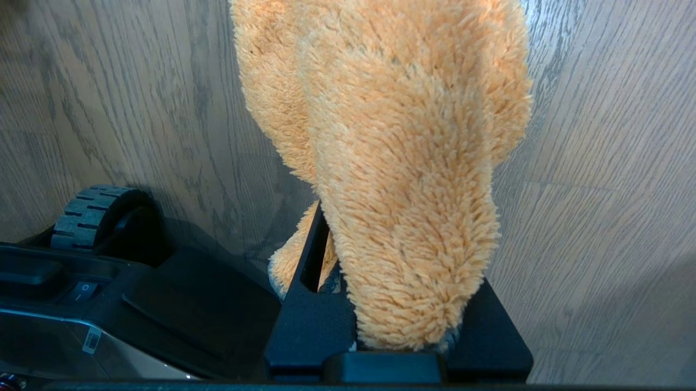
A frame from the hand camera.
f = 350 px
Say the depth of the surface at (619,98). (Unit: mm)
380 millimetres

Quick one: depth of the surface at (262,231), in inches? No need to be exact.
20 inches

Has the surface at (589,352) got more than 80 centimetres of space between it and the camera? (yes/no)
no

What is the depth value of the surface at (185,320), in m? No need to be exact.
0.38 metres

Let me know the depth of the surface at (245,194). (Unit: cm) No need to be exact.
49 centimetres

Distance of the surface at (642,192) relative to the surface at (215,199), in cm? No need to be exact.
57 centimetres

